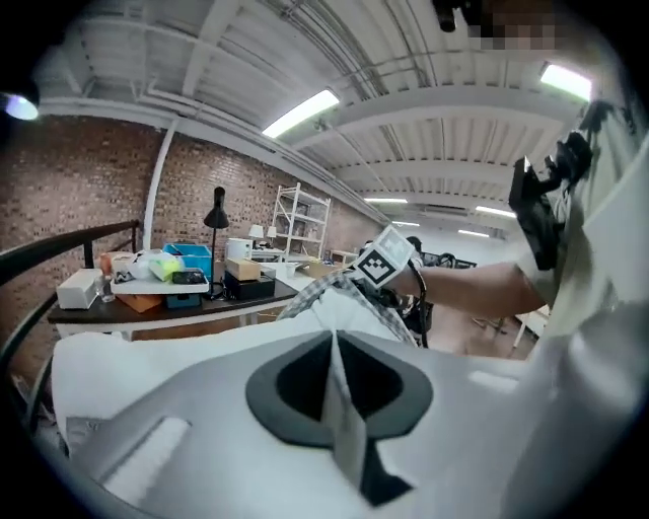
Seen from the camera, point (x=298, y=274) lies at a depth of 1.3m.
From where the picture was taken, point (x=425, y=175) is about 2.5m away.
Relative to the camera, point (x=354, y=198) sits at a depth of 4.7m.
The depth at point (x=447, y=230) is 5.0m.
From where the picture was taken, point (x=360, y=167) is about 3.3m away.
Measured from the camera, point (x=199, y=156) is 1.7m away.
The distance between the lens and point (x=231, y=206) is 2.4m.
